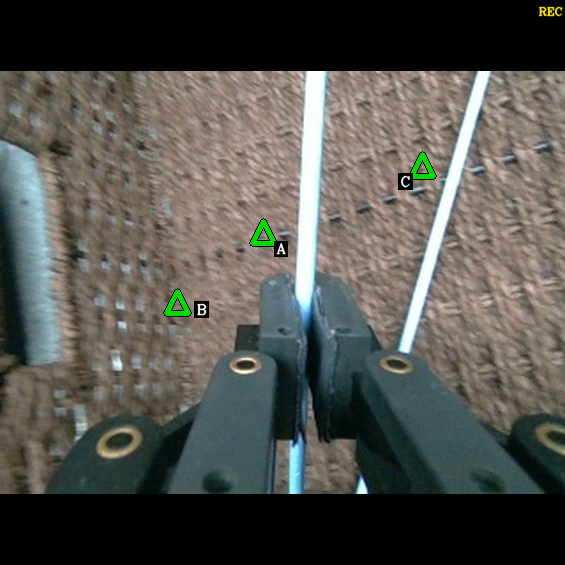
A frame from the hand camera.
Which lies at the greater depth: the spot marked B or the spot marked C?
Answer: Of the two, the spot marked B and the spot marked C, the farther is the spot marked B.
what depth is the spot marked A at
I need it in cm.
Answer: Along the camera's viewing axis, the spot marked A is 18.7 cm out.
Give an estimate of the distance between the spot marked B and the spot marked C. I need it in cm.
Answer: Measured point to point, the spot marked B and the spot marked C are 13.3 cm apart.
